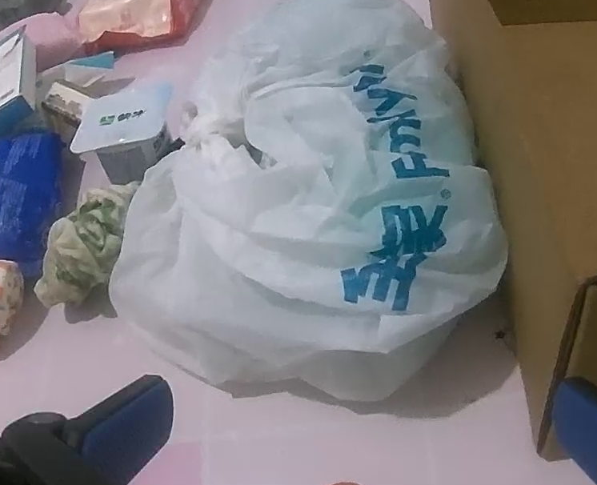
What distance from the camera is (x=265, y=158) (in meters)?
0.255

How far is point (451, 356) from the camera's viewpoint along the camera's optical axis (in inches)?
10.66

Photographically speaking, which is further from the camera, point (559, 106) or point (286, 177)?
point (559, 106)

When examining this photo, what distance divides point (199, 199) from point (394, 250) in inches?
3.33

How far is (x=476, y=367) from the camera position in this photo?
10.39 inches

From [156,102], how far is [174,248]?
0.454 ft

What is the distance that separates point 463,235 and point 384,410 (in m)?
0.090

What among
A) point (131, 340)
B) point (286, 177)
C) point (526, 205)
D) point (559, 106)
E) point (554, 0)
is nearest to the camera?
point (526, 205)

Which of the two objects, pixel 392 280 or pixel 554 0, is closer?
pixel 392 280

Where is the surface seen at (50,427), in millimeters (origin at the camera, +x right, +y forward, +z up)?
(-41, 89, -30)

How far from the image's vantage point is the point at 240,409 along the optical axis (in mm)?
275

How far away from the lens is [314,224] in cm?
21.9

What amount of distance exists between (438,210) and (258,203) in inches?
2.71

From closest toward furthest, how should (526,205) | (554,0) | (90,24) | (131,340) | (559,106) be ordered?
(526,205) < (131,340) < (559,106) < (554,0) < (90,24)

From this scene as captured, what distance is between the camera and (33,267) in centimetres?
35.7

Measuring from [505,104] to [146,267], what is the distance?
0.174 m

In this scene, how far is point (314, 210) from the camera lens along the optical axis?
0.725ft

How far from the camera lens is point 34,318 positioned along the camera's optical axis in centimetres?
34.3

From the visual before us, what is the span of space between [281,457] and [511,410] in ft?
0.343

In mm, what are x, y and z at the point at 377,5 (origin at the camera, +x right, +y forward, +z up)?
(40, 302, 127)

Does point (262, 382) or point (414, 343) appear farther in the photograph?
point (262, 382)

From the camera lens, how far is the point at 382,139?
234 millimetres

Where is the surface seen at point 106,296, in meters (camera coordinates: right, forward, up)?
(-0.115, 0.344, -0.032)
